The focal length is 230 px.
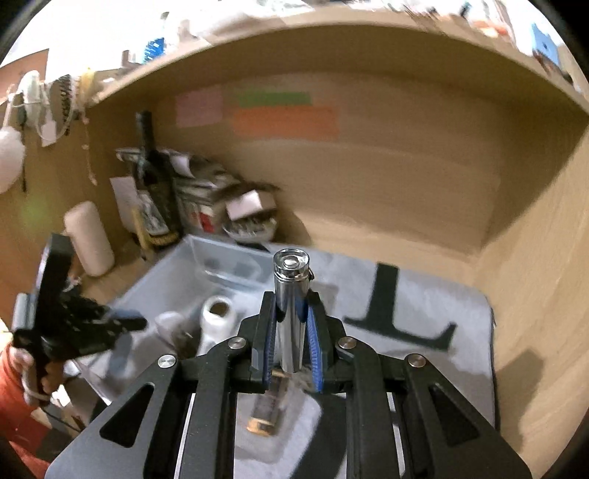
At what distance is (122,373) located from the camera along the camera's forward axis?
19.8 centimetres

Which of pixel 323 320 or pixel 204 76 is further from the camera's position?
pixel 204 76

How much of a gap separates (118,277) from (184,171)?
0.851ft

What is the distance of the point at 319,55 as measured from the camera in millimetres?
210

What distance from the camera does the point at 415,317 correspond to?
0.931 feet

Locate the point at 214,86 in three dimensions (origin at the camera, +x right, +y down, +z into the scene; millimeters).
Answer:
(-157, -335, 380)

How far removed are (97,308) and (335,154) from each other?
43.4cm

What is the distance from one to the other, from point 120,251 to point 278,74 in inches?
20.69

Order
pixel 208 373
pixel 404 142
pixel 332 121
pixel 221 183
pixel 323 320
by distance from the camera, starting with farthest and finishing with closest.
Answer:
pixel 221 183
pixel 332 121
pixel 404 142
pixel 323 320
pixel 208 373

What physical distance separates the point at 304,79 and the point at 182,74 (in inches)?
8.14

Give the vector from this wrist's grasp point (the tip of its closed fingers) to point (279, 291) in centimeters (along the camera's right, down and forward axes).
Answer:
(-0.5, -1.4, -2.1)

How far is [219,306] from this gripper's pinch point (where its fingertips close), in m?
0.168

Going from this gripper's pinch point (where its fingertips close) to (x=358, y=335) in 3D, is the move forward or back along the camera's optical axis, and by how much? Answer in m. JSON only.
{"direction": "forward", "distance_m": 0.142}

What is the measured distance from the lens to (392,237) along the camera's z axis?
40.7 centimetres

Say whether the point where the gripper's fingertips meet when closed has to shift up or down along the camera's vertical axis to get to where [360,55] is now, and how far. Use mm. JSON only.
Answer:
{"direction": "up", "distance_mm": 263}

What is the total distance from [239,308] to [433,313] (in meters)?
0.292

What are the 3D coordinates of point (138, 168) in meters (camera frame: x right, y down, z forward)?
(-0.260, -0.131, 0.316)

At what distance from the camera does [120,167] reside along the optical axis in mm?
410

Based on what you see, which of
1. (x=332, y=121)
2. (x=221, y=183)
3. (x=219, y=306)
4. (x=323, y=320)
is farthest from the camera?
(x=221, y=183)

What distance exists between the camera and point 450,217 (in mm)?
336

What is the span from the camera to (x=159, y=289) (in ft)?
0.913

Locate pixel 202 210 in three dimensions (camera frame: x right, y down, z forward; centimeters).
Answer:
(-16.6, -6.5, 41.4)

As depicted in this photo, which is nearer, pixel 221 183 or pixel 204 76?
pixel 204 76

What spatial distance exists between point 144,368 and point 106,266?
0.288 meters

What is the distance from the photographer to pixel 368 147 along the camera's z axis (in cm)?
34.5

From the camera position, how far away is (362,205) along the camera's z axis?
1.325 ft
